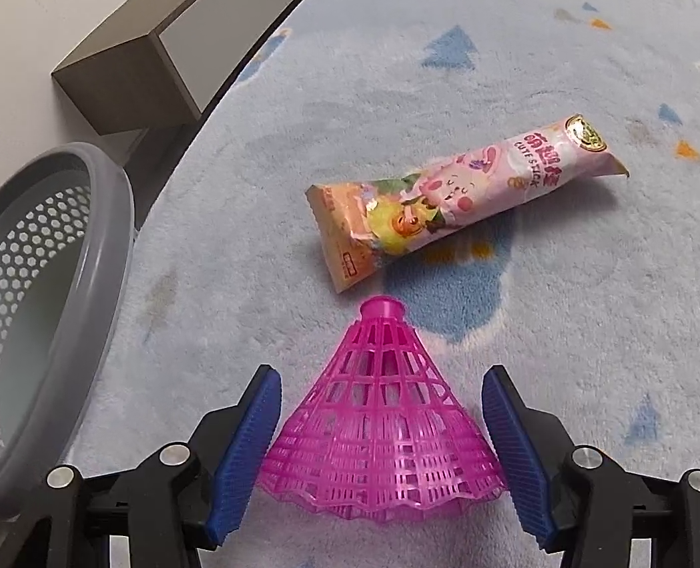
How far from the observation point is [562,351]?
12.7 cm

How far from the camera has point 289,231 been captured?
174mm

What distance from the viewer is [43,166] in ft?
0.82

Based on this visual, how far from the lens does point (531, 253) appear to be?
14.6 centimetres

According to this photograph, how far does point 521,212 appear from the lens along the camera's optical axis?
0.15 meters

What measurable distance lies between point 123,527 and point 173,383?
0.300ft

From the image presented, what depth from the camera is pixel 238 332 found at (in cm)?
15.7

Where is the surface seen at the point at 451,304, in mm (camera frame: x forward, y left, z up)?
(144, -36, -7)

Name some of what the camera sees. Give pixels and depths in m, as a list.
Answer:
- pink shuttlecock (386, 421): 0.110 m
- table (646, 294): 0.127 m
- snack wrapper (466, 201): 0.136 m

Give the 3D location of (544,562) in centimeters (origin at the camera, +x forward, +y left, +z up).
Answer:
(9.6, -5.9, -8.8)

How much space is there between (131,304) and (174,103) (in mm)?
606

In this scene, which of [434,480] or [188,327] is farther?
[188,327]

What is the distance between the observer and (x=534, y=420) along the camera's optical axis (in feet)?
0.29

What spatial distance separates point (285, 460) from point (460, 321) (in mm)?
76

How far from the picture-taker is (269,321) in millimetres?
156

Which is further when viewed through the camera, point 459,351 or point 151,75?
point 151,75

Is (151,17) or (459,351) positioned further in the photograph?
(151,17)

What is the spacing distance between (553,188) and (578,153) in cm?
1.7
